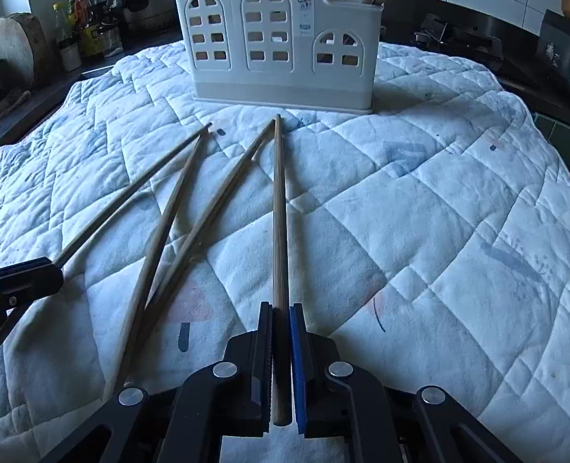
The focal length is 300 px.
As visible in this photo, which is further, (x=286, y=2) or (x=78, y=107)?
(x=78, y=107)

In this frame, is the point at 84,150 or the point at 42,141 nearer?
the point at 84,150

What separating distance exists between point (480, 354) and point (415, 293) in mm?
48

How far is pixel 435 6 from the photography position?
0.71m

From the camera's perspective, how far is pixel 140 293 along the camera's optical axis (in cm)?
13.6

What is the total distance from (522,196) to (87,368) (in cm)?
31.4

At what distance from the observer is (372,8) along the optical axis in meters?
0.19

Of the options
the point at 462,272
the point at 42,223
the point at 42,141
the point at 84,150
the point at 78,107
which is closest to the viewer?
the point at 462,272

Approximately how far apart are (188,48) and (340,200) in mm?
220

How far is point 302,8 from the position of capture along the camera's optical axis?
0.20 meters

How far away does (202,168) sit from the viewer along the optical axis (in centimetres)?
21.2

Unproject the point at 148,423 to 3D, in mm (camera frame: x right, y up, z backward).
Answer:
(-32, -46, -56)

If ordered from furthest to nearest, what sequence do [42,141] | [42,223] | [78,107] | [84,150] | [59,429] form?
[78,107] > [42,141] > [84,150] > [42,223] > [59,429]

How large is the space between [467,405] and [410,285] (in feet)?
0.23

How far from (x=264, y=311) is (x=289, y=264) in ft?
0.15

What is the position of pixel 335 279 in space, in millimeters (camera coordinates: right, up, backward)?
(25, -24, -149)

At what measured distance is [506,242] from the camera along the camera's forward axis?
0.16 metres

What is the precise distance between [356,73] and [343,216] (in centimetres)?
14.6

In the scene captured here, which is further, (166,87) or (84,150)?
(166,87)

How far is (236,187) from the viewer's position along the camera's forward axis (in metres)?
0.20

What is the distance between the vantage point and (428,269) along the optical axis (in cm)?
15.0

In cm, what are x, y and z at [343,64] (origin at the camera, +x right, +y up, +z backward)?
(5.2, 14.6, -23.2)

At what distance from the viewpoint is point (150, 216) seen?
180mm
